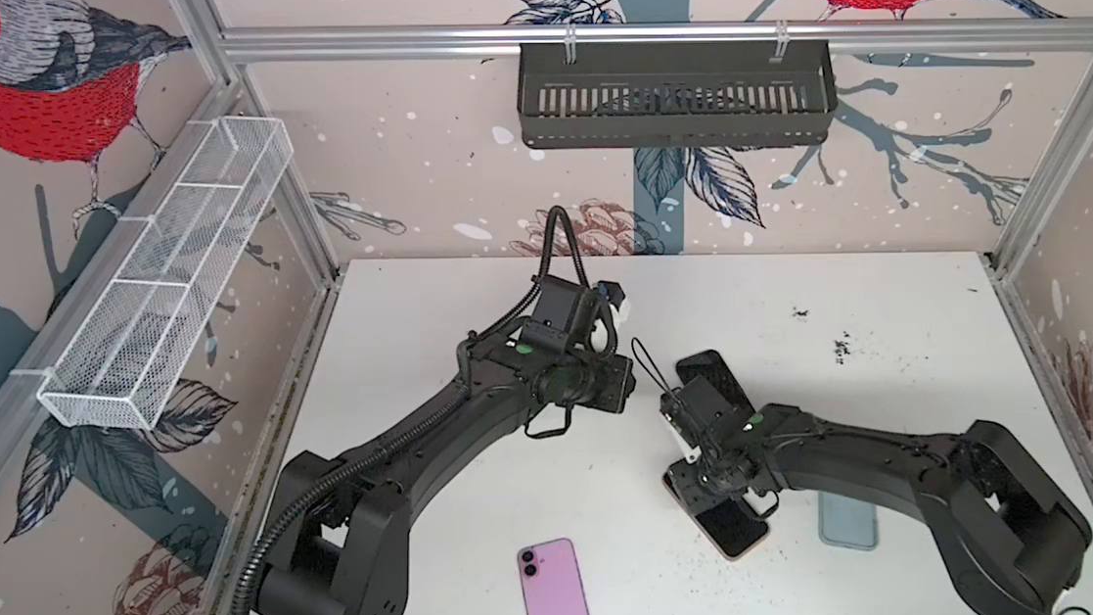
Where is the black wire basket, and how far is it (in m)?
(567, 98), 0.958 m
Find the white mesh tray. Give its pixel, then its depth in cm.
(114, 370), 71.1 cm
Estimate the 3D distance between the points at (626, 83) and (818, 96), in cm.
25.6
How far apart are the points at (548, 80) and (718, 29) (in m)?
0.234
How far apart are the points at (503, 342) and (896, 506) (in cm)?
37.1
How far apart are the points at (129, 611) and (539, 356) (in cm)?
57.8
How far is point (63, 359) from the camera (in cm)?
66.2
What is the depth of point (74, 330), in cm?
68.0
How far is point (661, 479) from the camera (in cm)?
95.1
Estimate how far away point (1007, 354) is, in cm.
111.3
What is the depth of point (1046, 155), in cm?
110.0
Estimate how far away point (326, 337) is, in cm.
114.7
